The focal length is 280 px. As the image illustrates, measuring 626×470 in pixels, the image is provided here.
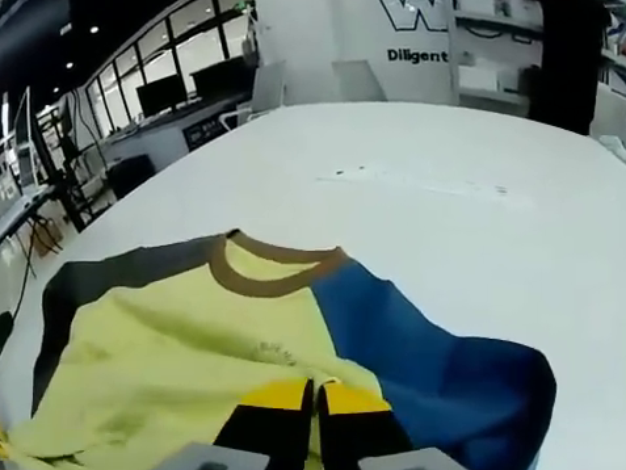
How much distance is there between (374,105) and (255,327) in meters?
0.82

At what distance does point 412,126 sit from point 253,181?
378mm

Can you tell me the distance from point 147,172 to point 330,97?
5.558 ft

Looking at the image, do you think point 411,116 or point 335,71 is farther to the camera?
point 335,71

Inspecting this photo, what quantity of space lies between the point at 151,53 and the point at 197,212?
468.6 cm

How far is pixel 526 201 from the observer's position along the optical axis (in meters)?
0.27

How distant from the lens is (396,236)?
25.8cm

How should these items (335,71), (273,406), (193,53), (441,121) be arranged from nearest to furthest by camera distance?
(273,406), (441,121), (335,71), (193,53)

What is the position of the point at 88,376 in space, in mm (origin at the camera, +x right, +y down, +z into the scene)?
(-190, 115, 153)

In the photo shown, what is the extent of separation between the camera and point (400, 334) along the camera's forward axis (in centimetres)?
16.8

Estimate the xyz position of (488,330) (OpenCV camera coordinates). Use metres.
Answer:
(0.125, 0.065, 0.159)

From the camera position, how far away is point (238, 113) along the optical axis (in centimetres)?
203.6

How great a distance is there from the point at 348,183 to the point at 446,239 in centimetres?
16.2

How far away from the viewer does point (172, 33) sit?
9.436 feet

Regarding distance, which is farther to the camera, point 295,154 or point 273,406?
point 295,154

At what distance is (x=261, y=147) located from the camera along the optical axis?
1.890 ft

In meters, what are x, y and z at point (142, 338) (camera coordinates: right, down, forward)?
(-0.145, 0.085, 0.190)

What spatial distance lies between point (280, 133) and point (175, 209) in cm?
35.9

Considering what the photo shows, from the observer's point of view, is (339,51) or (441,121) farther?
(339,51)

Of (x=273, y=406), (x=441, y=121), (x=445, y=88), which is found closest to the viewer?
(x=273, y=406)

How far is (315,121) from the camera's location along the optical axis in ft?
2.31

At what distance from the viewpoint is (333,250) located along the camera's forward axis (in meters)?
0.25

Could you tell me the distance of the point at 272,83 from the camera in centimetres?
182.7
